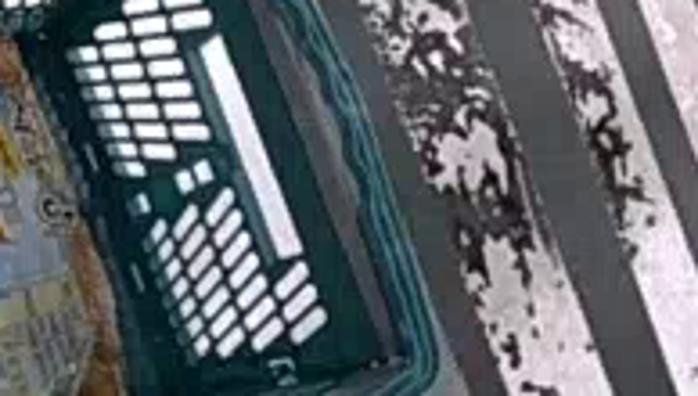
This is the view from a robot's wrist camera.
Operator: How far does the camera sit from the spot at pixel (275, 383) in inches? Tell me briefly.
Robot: Roughly 12.3 inches.
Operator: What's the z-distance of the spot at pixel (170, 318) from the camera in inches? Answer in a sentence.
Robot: The spot at pixel (170, 318) sits about 14.1 inches away.
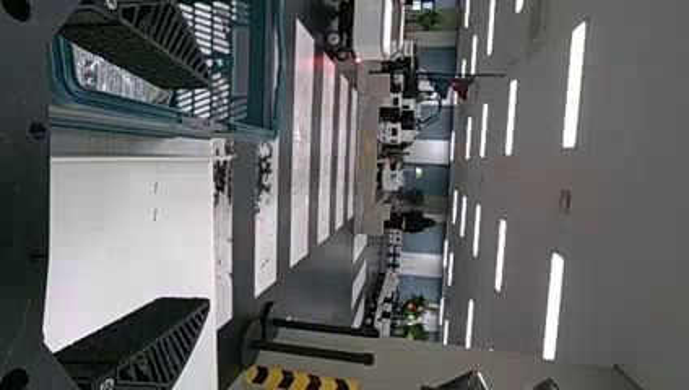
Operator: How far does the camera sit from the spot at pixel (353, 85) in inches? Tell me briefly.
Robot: Roughly 233.8 inches.
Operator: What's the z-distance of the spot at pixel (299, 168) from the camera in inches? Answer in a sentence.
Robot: The spot at pixel (299, 168) sits about 132.8 inches away.
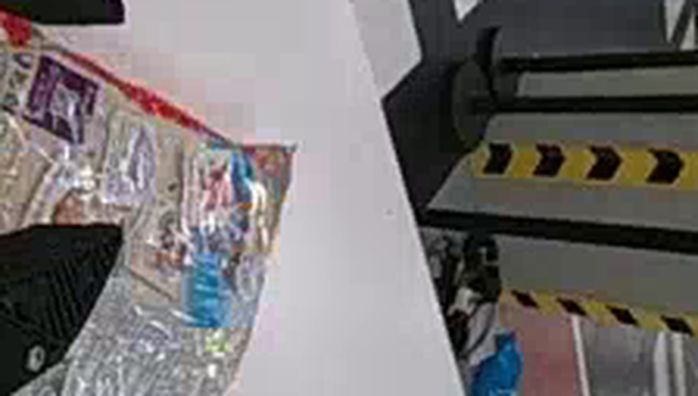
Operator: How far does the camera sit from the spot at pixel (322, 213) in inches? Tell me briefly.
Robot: Roughly 19.2 inches.
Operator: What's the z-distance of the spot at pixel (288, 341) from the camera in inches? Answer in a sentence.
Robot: The spot at pixel (288, 341) sits about 18.3 inches away.
